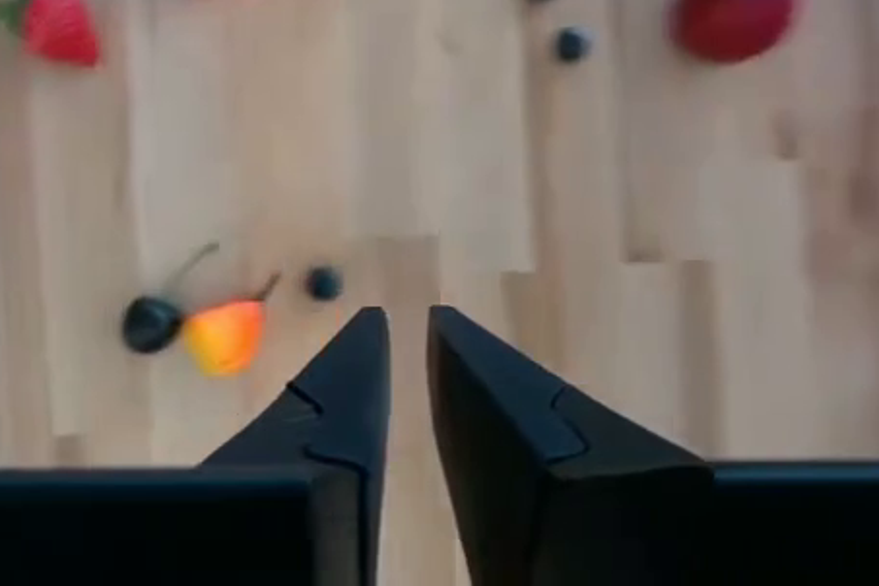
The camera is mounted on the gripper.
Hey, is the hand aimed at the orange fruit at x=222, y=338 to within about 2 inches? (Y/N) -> N
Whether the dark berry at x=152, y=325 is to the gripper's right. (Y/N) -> N
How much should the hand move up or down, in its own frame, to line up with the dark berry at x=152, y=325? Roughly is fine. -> 3 inches down
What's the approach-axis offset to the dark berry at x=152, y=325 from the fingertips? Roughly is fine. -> 5 inches
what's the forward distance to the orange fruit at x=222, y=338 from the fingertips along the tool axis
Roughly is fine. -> 5 inches
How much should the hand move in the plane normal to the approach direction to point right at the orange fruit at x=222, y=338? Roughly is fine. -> 3 inches left; 3 inches down
